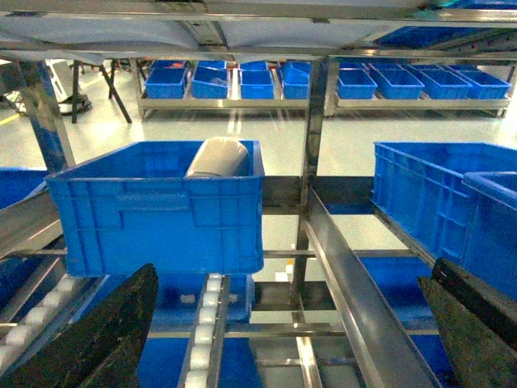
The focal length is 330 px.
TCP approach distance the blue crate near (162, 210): 33.2 centimeters
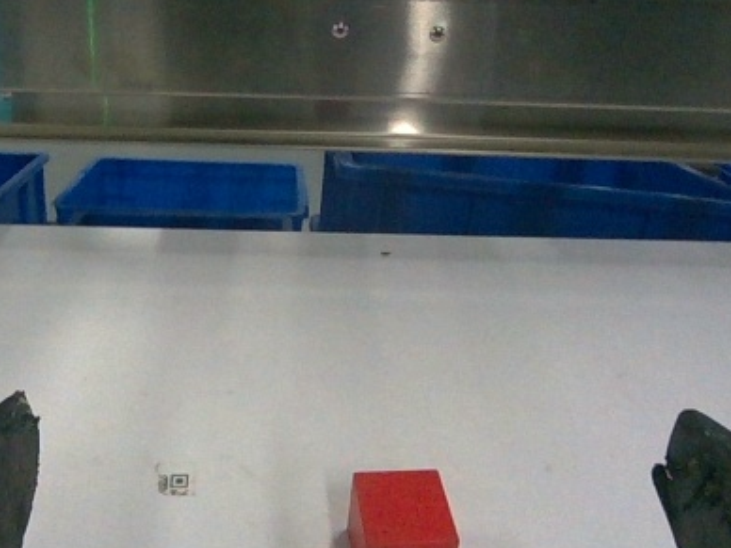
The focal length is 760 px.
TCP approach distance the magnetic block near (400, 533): 11.7 centimeters
